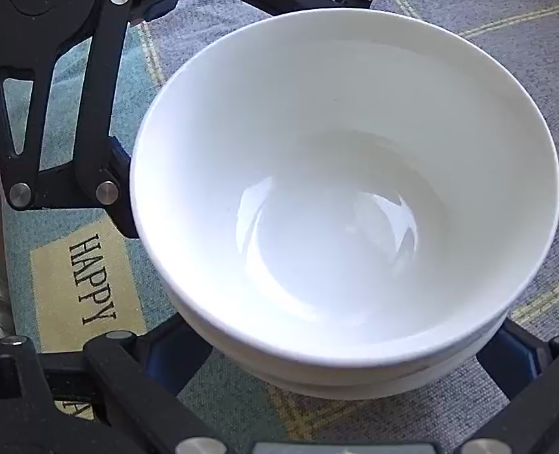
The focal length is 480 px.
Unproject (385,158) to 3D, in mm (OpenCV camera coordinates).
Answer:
(32, -21, 146)

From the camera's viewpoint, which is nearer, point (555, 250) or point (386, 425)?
point (386, 425)

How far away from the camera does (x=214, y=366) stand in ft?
0.601

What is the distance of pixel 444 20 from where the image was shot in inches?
10.37

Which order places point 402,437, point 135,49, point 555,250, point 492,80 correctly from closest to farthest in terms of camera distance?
point 492,80 < point 402,437 < point 555,250 < point 135,49

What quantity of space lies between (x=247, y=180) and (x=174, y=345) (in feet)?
0.180

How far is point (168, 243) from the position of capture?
0.106 meters

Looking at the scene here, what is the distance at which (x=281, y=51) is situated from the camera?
0.135 metres

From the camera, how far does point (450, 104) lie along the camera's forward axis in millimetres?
130

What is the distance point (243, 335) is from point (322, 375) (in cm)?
1.7

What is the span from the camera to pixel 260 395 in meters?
0.175

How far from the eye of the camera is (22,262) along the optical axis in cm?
22.2

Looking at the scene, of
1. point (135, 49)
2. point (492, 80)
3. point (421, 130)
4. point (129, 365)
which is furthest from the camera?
point (135, 49)

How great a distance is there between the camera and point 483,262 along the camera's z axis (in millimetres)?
110

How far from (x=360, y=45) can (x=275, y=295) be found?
0.077m

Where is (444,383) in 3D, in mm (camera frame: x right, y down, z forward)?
(60, 59, 166)

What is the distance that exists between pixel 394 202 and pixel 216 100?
60mm

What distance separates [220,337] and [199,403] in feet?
0.317

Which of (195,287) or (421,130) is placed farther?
(421,130)

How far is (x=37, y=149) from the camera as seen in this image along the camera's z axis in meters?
0.131

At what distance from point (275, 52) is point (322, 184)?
42mm

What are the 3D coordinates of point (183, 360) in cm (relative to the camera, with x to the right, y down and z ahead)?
(-2.4, 3.3, 11.4)

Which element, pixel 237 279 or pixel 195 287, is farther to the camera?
pixel 237 279
